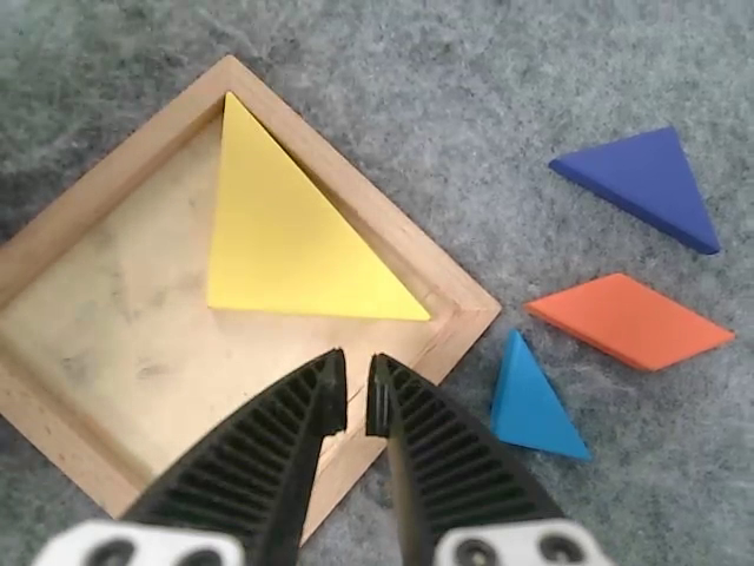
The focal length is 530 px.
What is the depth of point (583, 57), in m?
0.201
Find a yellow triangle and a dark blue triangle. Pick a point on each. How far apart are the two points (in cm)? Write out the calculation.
Yellow triangle: pixel (289, 236), depth ≈ 16.4 cm
Dark blue triangle: pixel (642, 179), depth ≈ 18.7 cm
Difference across the image ≈ 12.2 cm
Depth difference = 18.7 - 16.4 = 2.3 cm
Straight-line distance = √(difference across the image² + depth difference²) = √(12.2² + 2.3²) = 12.4 cm
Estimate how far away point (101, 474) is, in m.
0.149
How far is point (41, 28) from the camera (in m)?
0.173
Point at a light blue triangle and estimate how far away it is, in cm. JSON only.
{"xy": [530, 402], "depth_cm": 16.8}
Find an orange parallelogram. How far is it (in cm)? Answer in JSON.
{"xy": [630, 322], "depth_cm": 17.7}
